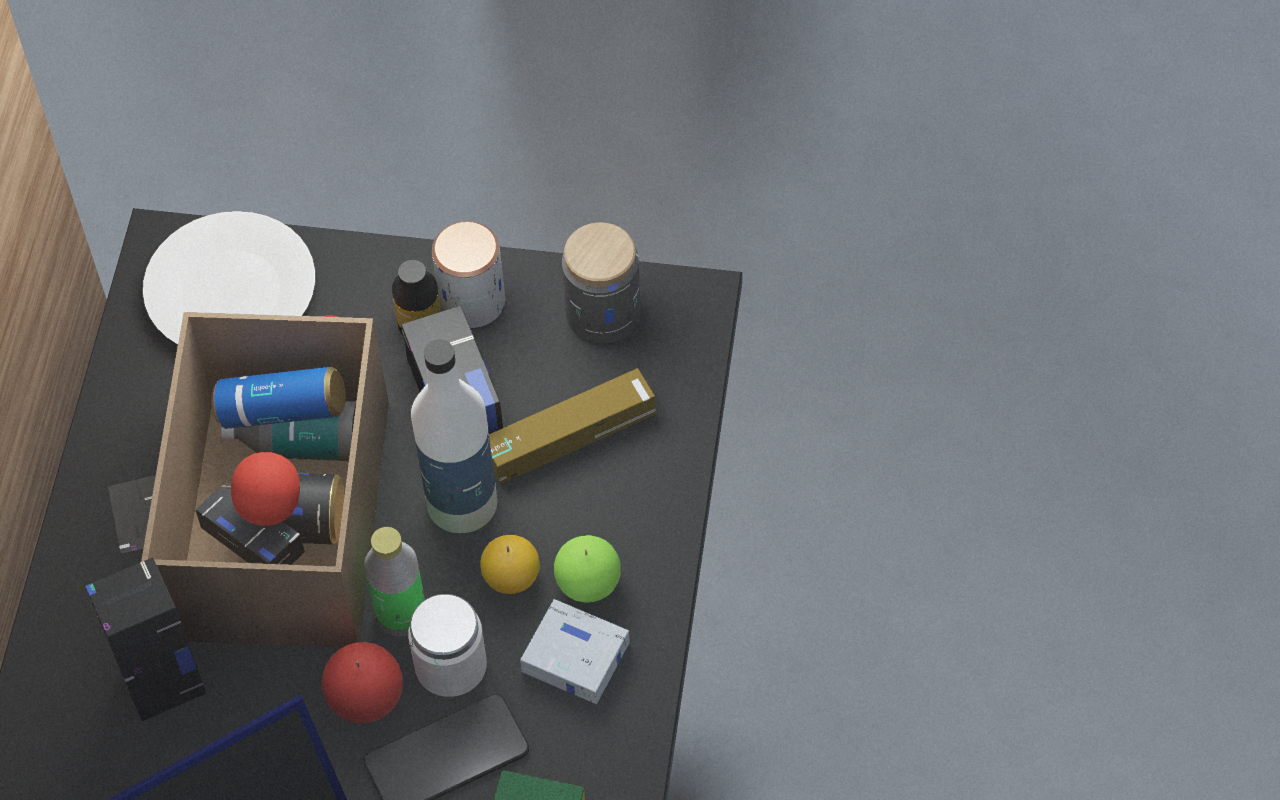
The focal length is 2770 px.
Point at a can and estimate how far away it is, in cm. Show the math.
Position in the image: (469, 271)
Edges: (462, 222), (475, 327)
Size in pixels = √((475 − 462)² + (327 − 222)²) = 106 px
True size ≈ 12.3 cm
Depth = focal length × true size ÷ size in pixels = 2770 × 12.3 ÷ 106 = 321.4 cm
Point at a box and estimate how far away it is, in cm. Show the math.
Position in the image: (146, 638)
Edges: (113, 653), (181, 624)
Size in pixels = √((181 − 113)² + (653 − 624)²) = 74 px
True size ≈ 7.1 cm
Depth = focal length × true size ÷ size in pixels = 2770 × 7.1 ÷ 74 = 265.8 cm
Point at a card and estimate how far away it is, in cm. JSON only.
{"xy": [132, 511], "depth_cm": 297.8}
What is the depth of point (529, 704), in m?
2.851
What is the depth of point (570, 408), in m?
2.989
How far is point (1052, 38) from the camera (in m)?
4.165
